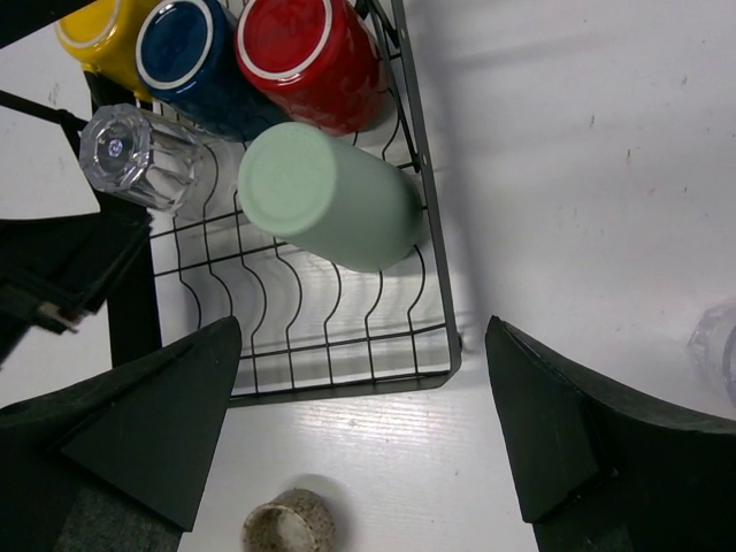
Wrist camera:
The spot at pixel (436, 181) and the spot at pixel (434, 235): distance? Give it in cm. Format: JSON
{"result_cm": 6.5}
The spot at pixel (309, 171) and the spot at pixel (411, 120): distance? Give it in cm. Format: JSON
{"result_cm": 15.6}
The spot at pixel (183, 306) and the spot at pixel (388, 506): distance? Give it in cm. Format: JSON
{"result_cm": 26.1}
The spot at pixel (183, 306) and the spot at pixel (434, 235): which of them is farther from the lens? Format: JSON
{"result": "spot at pixel (183, 306)"}
What's the distance to the spot at pixel (70, 185) from the camera position? Give it in cm. Format: JSON
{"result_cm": 50.7}
distance from camera to the spot at pixel (411, 120)? Give it in cm. Format: JSON
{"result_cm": 35.5}
Work out whether the spot at pixel (309, 171) or the spot at pixel (436, 181) is the more distant one. Format: JSON
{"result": "spot at pixel (436, 181)"}
